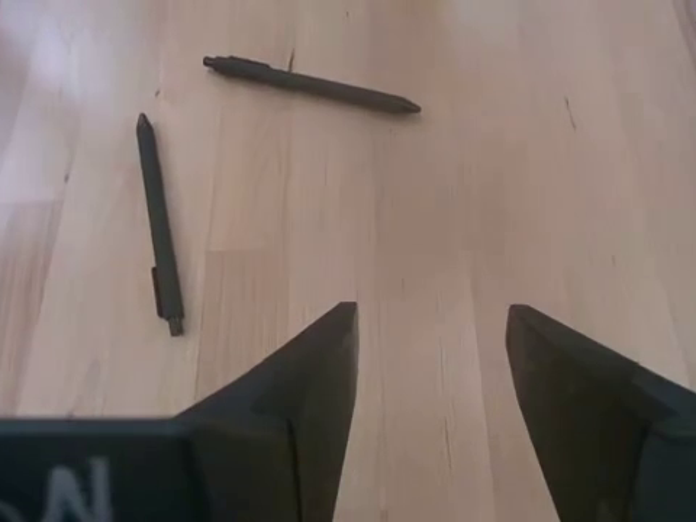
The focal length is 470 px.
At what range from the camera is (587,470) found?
6.7cm

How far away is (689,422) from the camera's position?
53mm

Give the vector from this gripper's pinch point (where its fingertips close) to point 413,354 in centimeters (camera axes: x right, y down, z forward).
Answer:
(1.2, 2.7, 11.9)

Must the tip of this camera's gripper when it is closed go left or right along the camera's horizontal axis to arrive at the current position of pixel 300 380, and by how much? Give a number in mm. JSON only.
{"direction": "left", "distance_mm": 27}

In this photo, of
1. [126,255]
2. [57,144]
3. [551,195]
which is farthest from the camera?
[57,144]

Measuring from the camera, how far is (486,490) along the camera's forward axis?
0.657 ft

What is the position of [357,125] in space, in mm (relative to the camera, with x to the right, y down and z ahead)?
(6, -81, 281)

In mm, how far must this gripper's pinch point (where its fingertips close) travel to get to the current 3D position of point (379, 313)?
130

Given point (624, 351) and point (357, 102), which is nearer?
point (624, 351)

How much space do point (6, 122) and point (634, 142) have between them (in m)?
0.395

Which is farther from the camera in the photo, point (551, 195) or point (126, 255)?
point (126, 255)

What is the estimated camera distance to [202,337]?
24.9 cm

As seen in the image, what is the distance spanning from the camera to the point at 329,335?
8.8cm

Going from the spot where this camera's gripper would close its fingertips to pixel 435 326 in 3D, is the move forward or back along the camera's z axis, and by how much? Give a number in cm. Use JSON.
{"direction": "forward", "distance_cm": 12.2}

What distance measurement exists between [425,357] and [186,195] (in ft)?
0.551

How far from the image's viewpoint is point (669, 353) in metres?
0.206

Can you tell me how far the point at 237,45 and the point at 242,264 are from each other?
0.159m

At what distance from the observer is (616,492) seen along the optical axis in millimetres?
59

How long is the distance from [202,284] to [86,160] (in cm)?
12.2

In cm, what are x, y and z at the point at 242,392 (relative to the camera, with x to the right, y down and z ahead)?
(-1.5, 1.9, 6.9)

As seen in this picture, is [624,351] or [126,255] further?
[126,255]

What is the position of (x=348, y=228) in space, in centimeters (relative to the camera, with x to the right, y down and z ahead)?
(0.1, -1.8, 25.8)

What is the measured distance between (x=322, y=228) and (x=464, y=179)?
84mm

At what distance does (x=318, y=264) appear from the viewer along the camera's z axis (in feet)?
0.830

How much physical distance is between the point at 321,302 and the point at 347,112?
0.120 meters

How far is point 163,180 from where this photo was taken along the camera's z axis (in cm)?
29.0

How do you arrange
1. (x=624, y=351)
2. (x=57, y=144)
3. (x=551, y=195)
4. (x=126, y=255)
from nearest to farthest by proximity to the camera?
1. (x=624, y=351)
2. (x=551, y=195)
3. (x=126, y=255)
4. (x=57, y=144)
